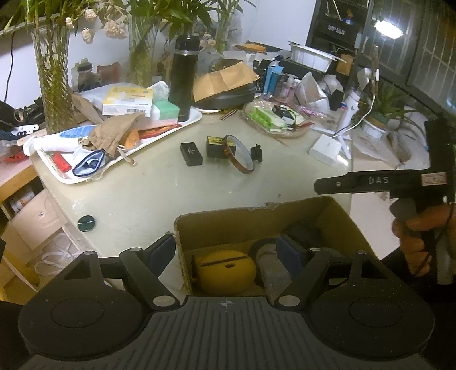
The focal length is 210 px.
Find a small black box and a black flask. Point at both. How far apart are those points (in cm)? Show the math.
Small black box: pixel (191, 149), depth ≈ 43.5 cm
Black flask: pixel (182, 77), depth ≈ 47.4 cm
Gap across the image ≈ 20.4 cm
Depth gap = 47.4 − 43.5 = 3.9 cm
Total distance = √(gap across the image² + depth gap²) = √(20.4² + 3.9²) = 20.8 cm
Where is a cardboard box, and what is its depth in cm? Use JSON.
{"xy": [228, 221], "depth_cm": 25.3}
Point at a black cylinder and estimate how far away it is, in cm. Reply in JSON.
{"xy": [305, 229], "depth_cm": 29.3}
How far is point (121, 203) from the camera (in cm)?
31.7
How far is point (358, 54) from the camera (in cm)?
99.7
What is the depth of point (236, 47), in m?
0.876
